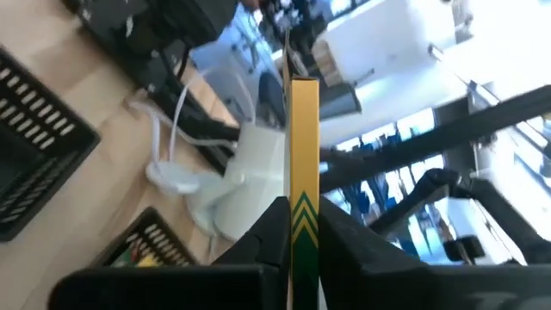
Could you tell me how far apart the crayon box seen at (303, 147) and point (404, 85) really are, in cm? 467.2 centimeters
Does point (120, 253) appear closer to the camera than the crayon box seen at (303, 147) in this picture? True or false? false
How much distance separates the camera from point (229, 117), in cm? 64.3 centimeters
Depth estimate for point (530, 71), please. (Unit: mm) 3083 millimeters
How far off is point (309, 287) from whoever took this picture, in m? 0.085 meters
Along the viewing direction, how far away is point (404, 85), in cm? 420.8 centimeters
